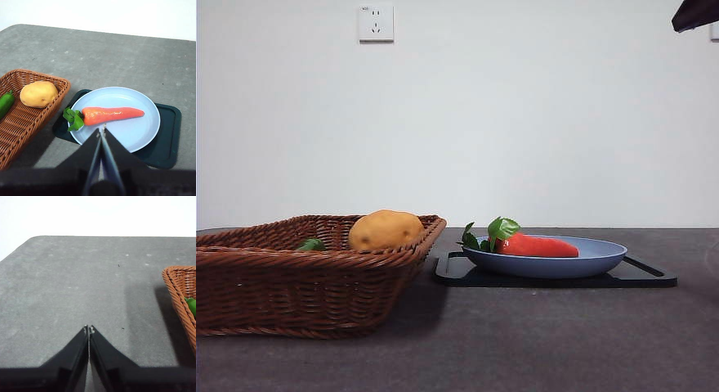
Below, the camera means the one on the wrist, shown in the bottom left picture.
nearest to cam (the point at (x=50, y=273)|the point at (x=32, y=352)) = The point at (x=32, y=352)
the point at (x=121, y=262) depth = 0.528 m
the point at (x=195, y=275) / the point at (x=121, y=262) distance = 0.215 m
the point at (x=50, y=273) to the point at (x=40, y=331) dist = 0.206 m
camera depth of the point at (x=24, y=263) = 0.515 m
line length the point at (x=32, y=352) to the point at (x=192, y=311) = 0.244 m
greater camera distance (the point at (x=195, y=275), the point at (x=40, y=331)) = The point at (x=195, y=275)
